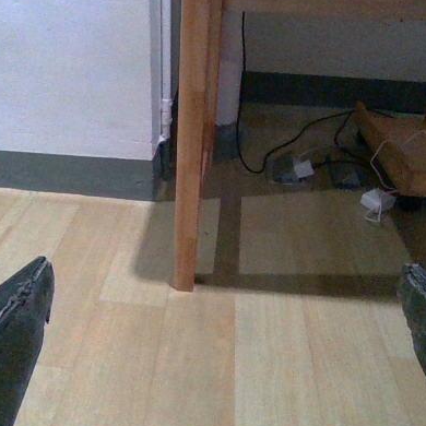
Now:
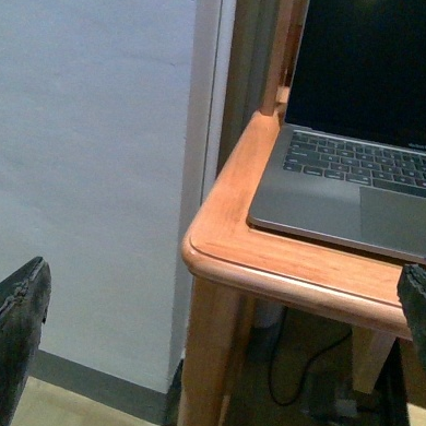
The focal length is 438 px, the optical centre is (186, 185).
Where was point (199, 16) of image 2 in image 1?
out of view
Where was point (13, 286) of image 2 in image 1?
on the gripper
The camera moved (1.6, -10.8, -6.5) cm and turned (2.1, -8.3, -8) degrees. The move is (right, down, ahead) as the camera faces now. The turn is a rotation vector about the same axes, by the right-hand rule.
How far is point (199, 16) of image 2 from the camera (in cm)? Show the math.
In image 1: out of view, so can't triangulate
Estimated depth: about 55.3 cm
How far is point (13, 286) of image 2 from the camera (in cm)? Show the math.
In image 1: it moves with the camera, so can't triangulate
Estimated depth: about 8.6 cm
